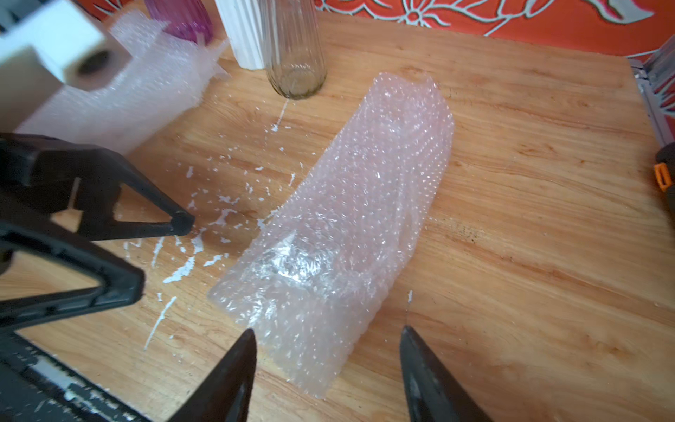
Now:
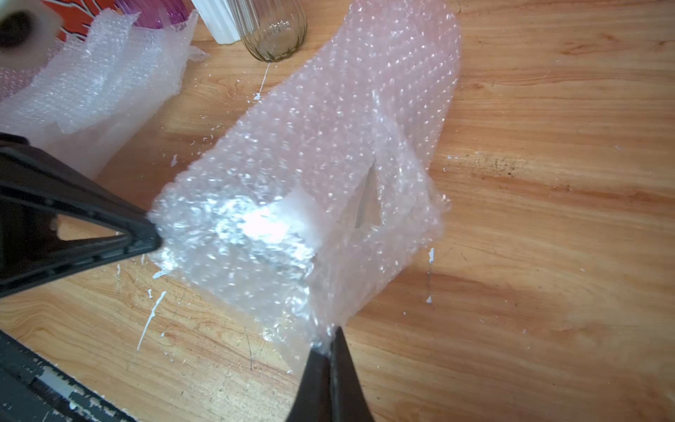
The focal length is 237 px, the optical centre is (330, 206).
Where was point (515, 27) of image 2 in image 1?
[488, 122]
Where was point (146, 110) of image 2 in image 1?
[164, 117]
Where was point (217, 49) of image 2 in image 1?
[238, 72]
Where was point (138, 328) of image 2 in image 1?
[146, 328]
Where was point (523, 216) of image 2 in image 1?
[478, 275]
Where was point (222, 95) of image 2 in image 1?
[241, 119]
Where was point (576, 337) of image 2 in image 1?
[503, 371]
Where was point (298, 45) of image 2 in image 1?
[316, 89]
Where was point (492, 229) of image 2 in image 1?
[456, 282]
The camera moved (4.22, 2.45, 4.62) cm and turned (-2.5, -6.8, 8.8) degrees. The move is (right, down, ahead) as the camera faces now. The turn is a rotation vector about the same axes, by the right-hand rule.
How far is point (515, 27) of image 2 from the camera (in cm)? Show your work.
Same point in image 1: (488, 122)
Lens distortion: small, but non-square pixels can throw off triangulation
Estimated depth ≈ 28.8 cm
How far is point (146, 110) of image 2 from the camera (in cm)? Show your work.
Same point in image 1: (164, 117)
Lens distortion: small, but non-square pixels can throw off triangulation
Estimated depth ≈ 36.8 cm
